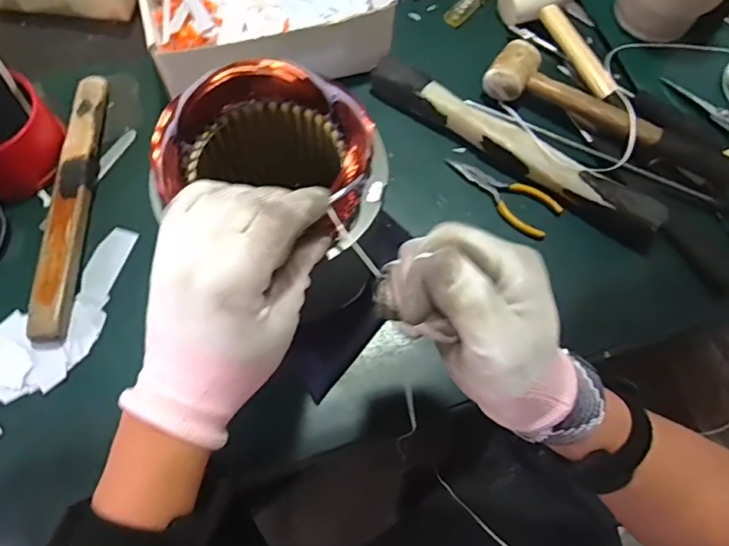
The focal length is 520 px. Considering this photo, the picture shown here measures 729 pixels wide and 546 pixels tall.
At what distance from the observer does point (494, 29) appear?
613 millimetres

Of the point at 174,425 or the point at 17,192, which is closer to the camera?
the point at 174,425

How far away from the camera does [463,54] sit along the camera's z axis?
0.59 m

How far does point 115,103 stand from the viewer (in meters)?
0.55

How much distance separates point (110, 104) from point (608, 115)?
51.9cm

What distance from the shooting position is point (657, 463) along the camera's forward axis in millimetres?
350

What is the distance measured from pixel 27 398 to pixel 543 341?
406mm

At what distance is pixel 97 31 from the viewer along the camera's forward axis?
1.974 ft

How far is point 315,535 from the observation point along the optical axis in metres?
1.09

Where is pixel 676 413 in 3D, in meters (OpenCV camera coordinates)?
(0.468, 0.211, 0.776)

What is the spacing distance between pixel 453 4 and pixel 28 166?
1.620ft

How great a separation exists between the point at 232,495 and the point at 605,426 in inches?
9.95

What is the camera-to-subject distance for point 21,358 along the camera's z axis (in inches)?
16.85

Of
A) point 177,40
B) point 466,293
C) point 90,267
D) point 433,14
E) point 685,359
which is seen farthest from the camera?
point 685,359

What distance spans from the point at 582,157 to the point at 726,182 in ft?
0.47

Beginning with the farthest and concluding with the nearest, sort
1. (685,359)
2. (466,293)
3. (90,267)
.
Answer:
(685,359) → (90,267) → (466,293)

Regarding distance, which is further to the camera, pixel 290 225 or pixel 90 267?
pixel 90 267

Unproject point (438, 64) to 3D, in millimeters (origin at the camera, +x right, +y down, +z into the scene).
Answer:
(84, -236, 585)

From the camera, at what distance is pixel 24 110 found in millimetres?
483

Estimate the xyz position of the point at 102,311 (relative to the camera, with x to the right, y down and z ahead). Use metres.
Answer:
(-0.232, 0.034, 0.458)

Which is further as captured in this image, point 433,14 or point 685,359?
point 685,359

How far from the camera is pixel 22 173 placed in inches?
19.08

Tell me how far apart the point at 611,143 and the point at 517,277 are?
0.37 metres
